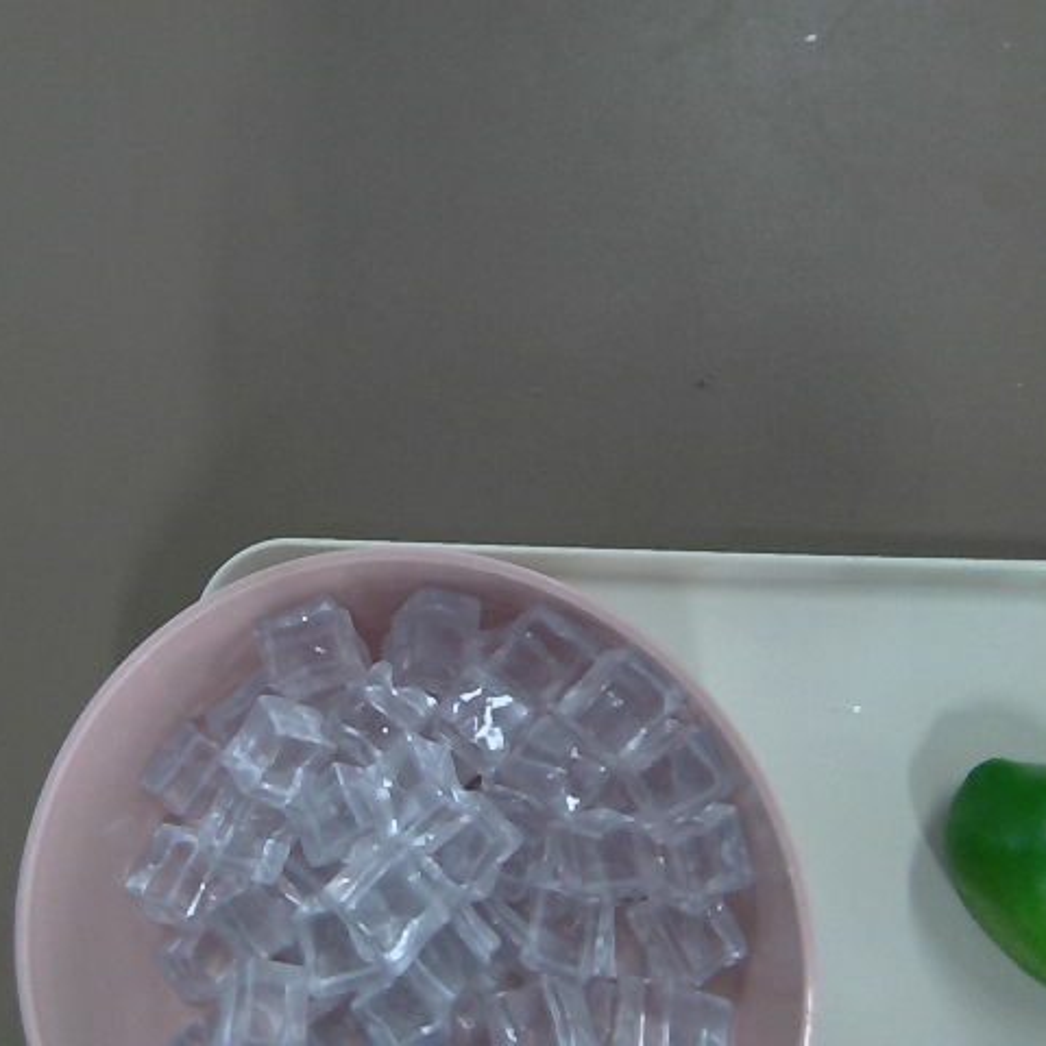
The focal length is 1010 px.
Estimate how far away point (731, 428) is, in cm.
33.8
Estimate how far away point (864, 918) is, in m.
0.322
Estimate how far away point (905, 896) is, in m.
0.320
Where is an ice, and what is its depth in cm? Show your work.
Pixel: (314, 652)
Opposite edges: (266, 668), (357, 632)
Size in the image = sqrt((357 - 266)**2 + (668 - 632)**2) = 98 px
Real size ~ 2.8 cm
Distance = focal length * real size / size in the image = 1010 * 2.8 / 98 = 28.9 cm
